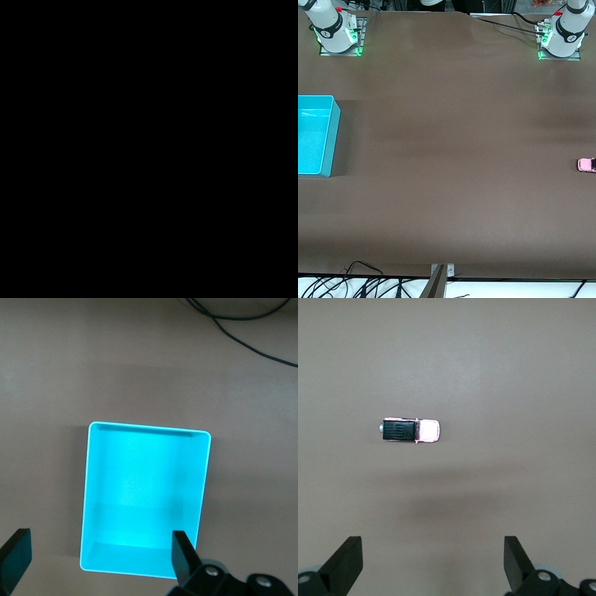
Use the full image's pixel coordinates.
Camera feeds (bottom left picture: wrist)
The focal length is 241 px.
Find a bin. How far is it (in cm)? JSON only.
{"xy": [145, 485], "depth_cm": 58.9}
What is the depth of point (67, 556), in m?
0.618
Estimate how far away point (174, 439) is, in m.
0.574
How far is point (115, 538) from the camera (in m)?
0.607
